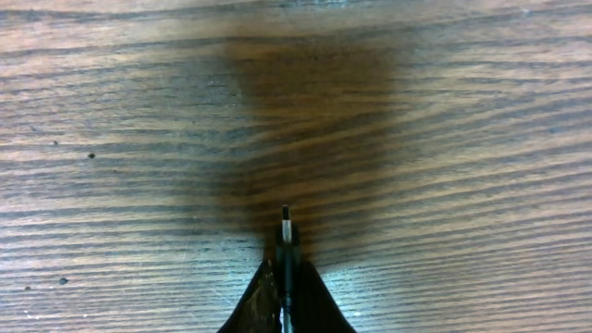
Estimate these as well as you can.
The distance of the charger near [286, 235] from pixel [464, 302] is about 6.8 cm.
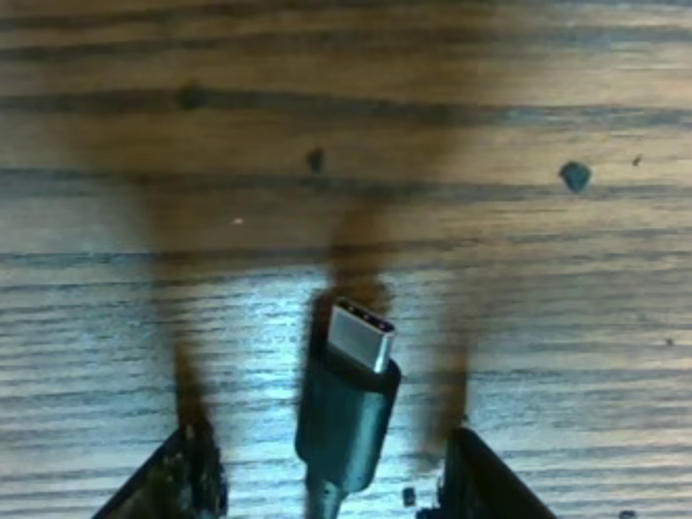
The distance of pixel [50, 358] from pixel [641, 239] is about 7.7 cm.
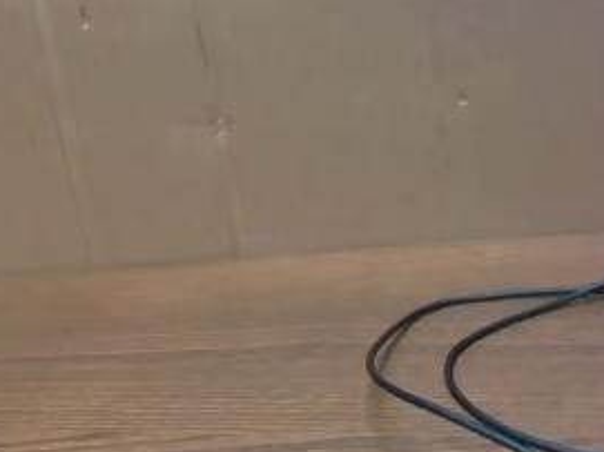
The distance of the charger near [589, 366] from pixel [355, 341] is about 13.8 cm.
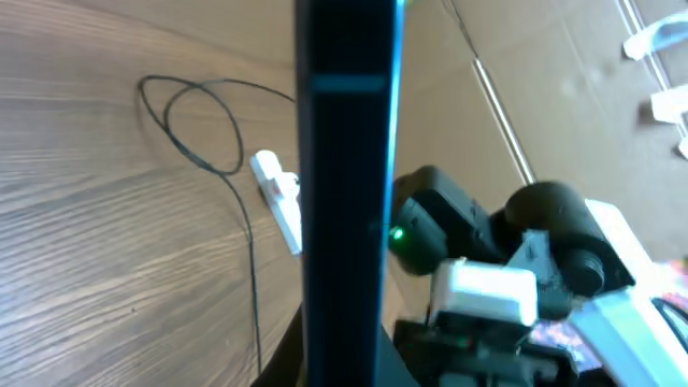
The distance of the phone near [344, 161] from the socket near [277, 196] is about 60.7 cm.
